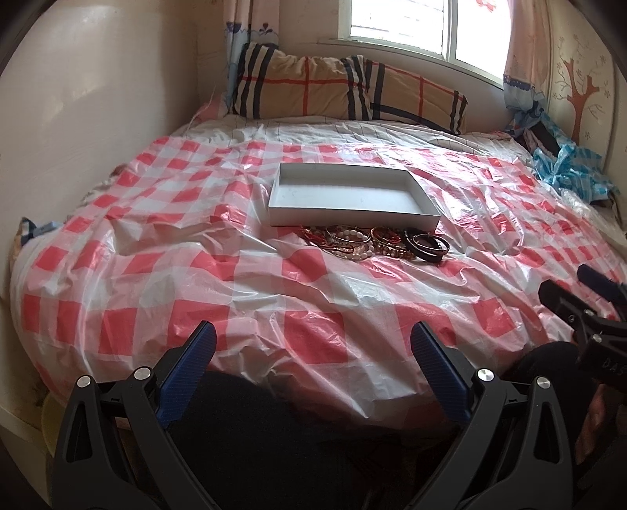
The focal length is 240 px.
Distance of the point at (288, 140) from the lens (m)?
0.775
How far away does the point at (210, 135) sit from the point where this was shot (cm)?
77.4
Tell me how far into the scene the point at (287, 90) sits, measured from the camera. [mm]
874
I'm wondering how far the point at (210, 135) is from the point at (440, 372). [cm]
95.8
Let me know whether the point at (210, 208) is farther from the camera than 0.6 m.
No.
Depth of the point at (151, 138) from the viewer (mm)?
738
